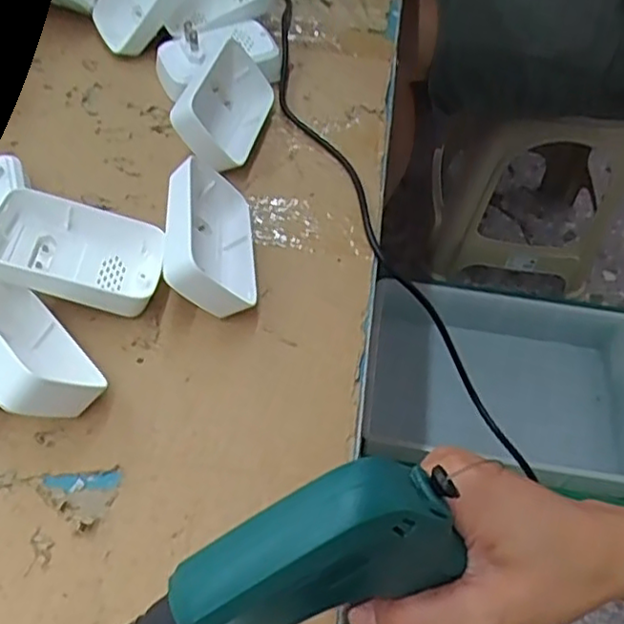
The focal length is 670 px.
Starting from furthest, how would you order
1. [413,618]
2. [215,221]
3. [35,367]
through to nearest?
[215,221] > [35,367] > [413,618]

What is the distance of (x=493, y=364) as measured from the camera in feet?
4.171

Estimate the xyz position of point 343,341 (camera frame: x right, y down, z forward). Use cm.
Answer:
(1.9, 1.7, 39.7)

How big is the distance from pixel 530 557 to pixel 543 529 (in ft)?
0.041

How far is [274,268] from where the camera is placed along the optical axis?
42.5 cm

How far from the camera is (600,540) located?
27.5cm

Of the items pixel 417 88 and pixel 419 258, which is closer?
pixel 417 88

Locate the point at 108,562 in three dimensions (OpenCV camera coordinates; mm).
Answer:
(-97, 119, 318)

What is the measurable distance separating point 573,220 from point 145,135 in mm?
1235

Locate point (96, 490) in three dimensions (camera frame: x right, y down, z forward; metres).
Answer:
(-0.109, 0.091, 0.340)

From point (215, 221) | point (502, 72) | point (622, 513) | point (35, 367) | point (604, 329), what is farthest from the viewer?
point (604, 329)

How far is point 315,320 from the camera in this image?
403 millimetres

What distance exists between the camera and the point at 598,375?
1226mm

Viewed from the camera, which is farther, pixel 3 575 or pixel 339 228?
pixel 339 228

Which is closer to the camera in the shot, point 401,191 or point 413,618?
point 413,618

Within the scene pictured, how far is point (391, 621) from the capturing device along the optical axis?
0.858 feet

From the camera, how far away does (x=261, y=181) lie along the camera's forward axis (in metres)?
0.472

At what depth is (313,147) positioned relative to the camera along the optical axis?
49.2 centimetres

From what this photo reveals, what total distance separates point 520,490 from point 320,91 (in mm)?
362

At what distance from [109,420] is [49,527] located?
0.202 feet

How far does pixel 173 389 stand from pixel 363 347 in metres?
0.112

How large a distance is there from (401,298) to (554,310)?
278 millimetres

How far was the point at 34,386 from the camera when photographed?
318mm
